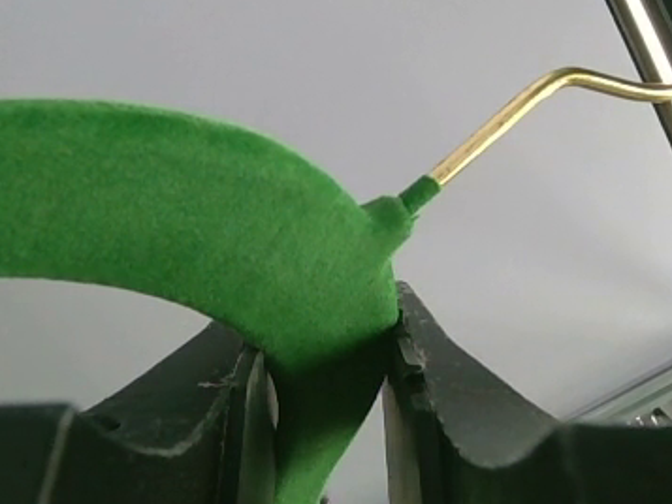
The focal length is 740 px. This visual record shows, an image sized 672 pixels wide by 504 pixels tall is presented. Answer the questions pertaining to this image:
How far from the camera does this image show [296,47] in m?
0.81

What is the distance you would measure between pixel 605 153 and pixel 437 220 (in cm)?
21.1

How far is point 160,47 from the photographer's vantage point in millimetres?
807

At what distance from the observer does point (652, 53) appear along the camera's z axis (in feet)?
10.38

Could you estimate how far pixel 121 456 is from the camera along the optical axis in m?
0.04

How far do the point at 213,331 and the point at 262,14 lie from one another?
2.461ft

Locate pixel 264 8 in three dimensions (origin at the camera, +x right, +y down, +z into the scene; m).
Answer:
(-0.080, -0.272, 0.798)

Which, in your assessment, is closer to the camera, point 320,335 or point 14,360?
point 320,335

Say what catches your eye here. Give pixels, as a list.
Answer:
- hanger (119, 204)

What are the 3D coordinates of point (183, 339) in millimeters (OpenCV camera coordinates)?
(-182, 103, 892)

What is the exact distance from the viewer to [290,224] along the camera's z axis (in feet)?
0.30

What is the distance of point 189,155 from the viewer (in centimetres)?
8.3

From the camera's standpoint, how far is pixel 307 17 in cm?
80.1

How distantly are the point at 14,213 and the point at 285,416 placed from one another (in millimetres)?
50

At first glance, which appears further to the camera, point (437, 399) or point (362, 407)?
point (362, 407)

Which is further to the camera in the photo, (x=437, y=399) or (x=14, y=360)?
(x=14, y=360)

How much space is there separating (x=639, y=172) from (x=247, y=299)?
0.85 meters

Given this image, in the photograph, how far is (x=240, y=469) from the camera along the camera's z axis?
79 mm
